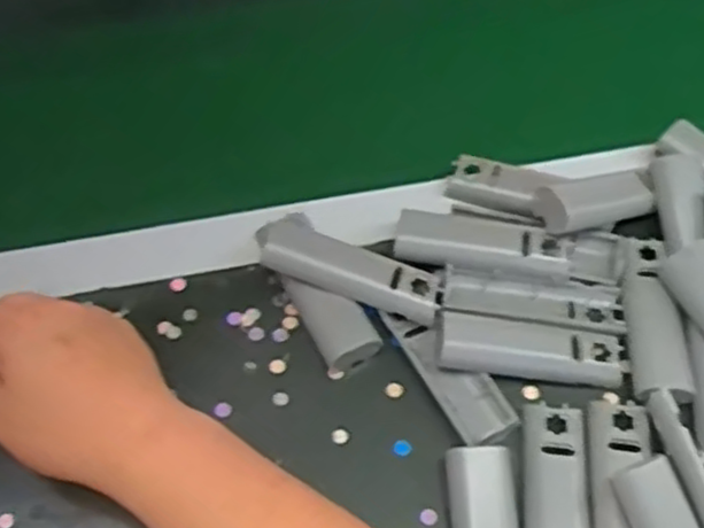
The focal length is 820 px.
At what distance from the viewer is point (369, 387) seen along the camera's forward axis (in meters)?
0.462

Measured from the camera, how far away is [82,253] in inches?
19.47

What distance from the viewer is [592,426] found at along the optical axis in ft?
1.447

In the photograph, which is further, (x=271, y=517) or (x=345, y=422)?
(x=345, y=422)

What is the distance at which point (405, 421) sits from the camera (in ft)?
1.487

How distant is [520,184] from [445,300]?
0.105 metres

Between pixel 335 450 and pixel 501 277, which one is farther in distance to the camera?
pixel 501 277

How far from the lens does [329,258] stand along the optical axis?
47.4cm

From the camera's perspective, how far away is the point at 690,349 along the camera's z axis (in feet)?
1.541

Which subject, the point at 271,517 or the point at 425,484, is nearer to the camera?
the point at 271,517

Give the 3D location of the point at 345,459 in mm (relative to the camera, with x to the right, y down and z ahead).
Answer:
(-4, 106, 445)

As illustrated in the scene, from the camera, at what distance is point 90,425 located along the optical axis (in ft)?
1.250

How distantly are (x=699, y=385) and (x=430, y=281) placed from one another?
0.525 ft

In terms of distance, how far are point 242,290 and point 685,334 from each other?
0.259m

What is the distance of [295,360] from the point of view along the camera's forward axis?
0.469 m

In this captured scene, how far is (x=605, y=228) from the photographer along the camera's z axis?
1.644 feet

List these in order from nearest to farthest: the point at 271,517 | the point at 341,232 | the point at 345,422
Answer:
the point at 271,517 < the point at 345,422 < the point at 341,232

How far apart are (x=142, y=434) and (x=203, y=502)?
4.5cm

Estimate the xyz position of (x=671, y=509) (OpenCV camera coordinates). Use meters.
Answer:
(0.157, 0.121, 0.404)

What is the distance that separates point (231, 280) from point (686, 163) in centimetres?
28.9

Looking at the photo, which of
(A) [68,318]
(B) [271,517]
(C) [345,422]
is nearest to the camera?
(B) [271,517]

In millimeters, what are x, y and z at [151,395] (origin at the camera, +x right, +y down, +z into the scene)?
(-96, 63, 395)

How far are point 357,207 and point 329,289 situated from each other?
0.065m
